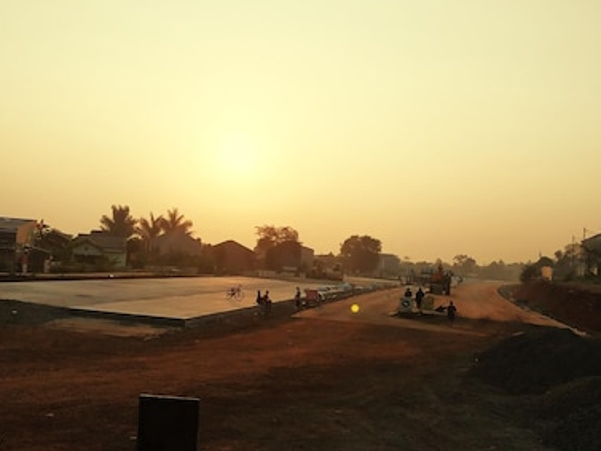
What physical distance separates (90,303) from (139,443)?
2605 centimetres

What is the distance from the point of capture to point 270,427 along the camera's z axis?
39.8ft

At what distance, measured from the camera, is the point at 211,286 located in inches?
2380

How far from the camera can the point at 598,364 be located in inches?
726

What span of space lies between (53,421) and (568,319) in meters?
43.7

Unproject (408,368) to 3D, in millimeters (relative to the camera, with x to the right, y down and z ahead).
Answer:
(3165, 4203, 21048)

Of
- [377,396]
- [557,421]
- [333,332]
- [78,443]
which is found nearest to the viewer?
[78,443]

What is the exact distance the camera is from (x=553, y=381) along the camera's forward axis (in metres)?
17.7

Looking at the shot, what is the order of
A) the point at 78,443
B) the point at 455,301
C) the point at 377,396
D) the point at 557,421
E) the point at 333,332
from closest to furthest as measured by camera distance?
1. the point at 78,443
2. the point at 557,421
3. the point at 377,396
4. the point at 333,332
5. the point at 455,301

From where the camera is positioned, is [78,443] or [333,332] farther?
[333,332]

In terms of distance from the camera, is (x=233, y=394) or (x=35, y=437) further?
(x=233, y=394)

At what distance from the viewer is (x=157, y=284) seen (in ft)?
180

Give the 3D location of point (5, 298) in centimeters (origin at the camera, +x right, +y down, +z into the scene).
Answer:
(-1239, 310, 3031)

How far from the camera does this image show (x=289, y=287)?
71.1m

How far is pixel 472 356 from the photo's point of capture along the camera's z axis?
80.6 ft

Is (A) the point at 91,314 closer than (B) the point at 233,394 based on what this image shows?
No

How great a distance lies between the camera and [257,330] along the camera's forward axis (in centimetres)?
3071

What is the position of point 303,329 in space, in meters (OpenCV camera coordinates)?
(0.14, 4.69, 32.48)

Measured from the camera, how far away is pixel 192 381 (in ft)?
53.5

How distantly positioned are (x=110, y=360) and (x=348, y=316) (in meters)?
23.8

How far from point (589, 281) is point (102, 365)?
6102 centimetres

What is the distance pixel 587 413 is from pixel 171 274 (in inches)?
2648

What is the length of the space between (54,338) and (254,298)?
2666 centimetres
